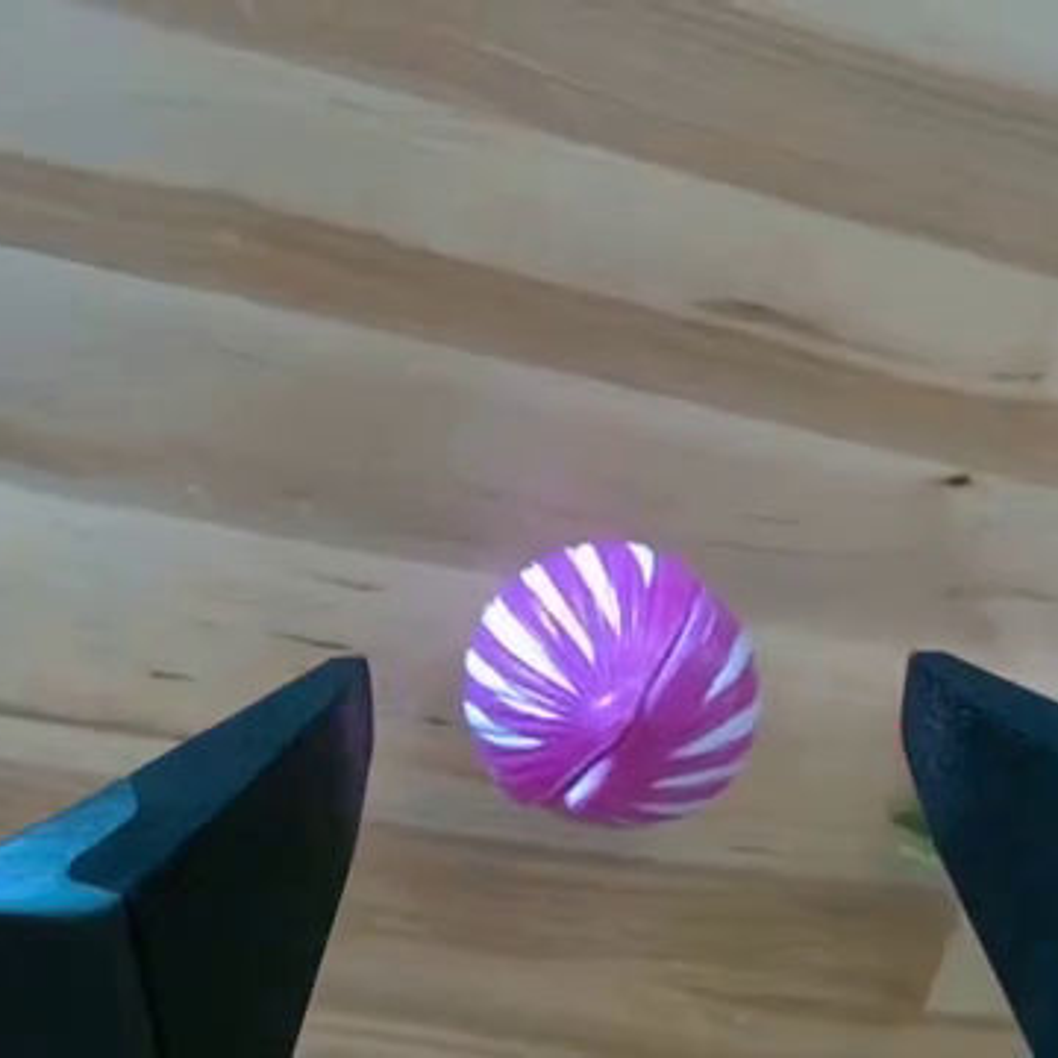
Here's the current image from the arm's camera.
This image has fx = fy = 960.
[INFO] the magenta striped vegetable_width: 5.0 cm.
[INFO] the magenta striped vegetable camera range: 15.8 cm.
